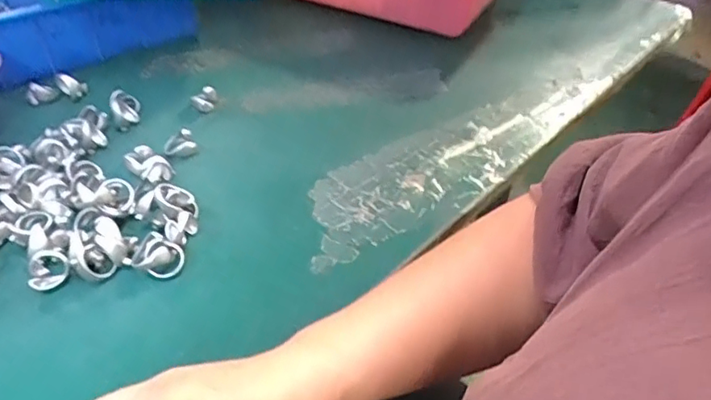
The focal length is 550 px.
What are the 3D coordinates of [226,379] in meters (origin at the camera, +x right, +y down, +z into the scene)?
(-0.059, 0.082, 0.253)

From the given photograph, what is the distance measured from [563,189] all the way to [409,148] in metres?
0.181

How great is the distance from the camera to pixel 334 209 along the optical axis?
0.417m

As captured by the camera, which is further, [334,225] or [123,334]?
[334,225]

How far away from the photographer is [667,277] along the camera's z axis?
17.9cm

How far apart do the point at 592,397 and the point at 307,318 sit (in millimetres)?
213

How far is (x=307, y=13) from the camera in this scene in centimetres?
64.9

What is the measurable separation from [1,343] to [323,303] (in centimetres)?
19.0

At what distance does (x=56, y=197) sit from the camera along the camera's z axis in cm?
41.0

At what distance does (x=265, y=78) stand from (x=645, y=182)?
39.5 centimetres

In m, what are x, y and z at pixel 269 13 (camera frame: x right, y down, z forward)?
(-0.096, -0.208, 0.617)

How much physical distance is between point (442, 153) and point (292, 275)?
17.7 centimetres

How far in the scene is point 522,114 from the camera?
522mm

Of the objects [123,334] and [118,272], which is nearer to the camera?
[123,334]

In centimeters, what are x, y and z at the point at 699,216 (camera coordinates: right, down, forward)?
(11.8, 0.6, 18.9)

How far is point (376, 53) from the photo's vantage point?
0.578 metres

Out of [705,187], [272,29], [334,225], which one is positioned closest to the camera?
[705,187]

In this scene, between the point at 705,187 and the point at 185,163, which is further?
the point at 185,163

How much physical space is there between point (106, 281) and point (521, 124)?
37.4cm

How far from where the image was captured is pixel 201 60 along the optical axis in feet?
1.885

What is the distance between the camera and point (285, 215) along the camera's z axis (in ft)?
1.339

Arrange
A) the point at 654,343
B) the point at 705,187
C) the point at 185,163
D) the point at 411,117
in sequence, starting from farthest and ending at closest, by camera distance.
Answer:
1. the point at 411,117
2. the point at 185,163
3. the point at 705,187
4. the point at 654,343

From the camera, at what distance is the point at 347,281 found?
371 millimetres
